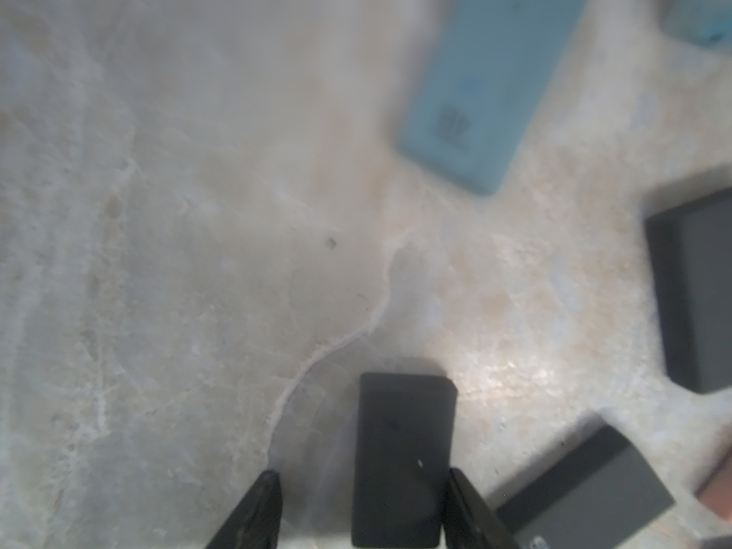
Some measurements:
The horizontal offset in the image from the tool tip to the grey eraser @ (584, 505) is 0.060 metres right.
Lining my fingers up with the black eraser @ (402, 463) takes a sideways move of 0.010 metres right.
